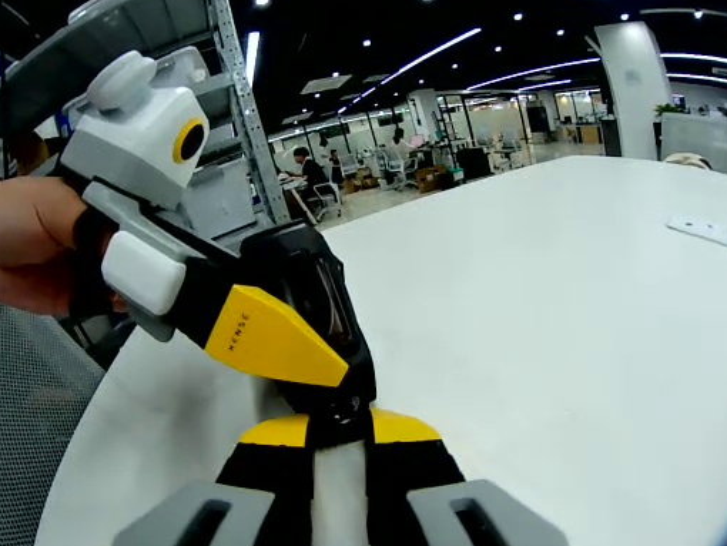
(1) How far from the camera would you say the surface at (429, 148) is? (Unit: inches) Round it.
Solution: ~191 inches.
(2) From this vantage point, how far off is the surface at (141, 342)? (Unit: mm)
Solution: ~266 millimetres.
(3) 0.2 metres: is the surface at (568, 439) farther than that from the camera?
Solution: No.
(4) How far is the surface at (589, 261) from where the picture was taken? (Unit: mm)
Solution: ~193 millimetres.
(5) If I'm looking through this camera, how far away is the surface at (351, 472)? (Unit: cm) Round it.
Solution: ~10 centimetres.
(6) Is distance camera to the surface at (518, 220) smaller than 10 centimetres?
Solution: No.
